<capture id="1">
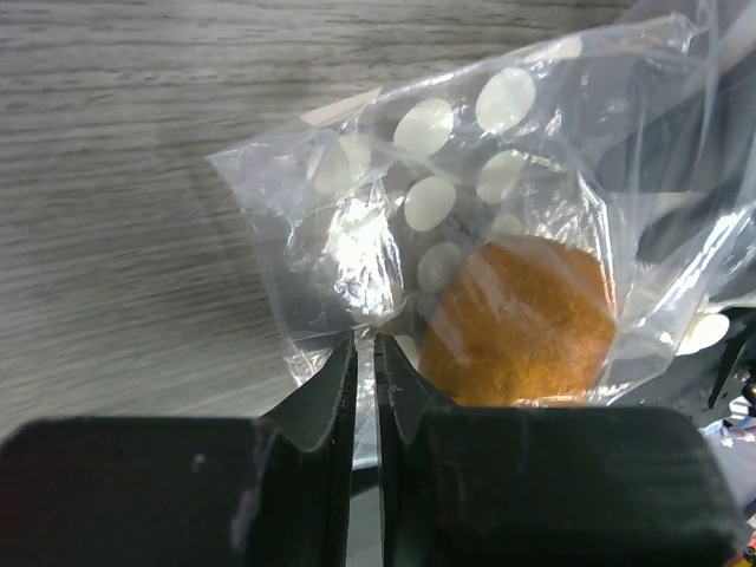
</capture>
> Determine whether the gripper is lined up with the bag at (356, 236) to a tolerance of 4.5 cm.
Yes.
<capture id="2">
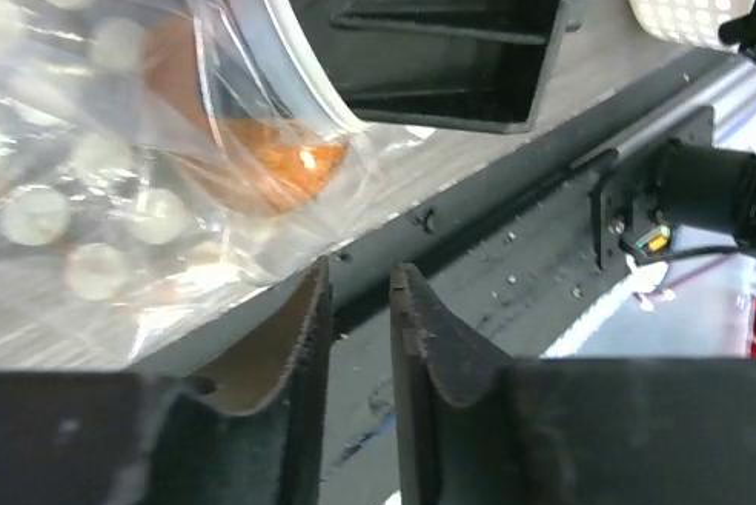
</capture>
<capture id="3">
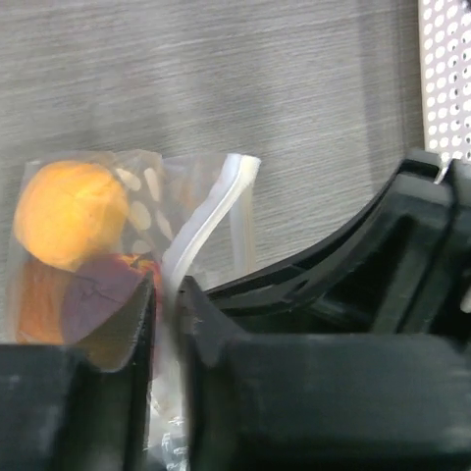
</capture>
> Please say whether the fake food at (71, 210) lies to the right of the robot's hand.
No.
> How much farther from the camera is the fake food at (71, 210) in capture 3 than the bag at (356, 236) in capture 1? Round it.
7 cm.
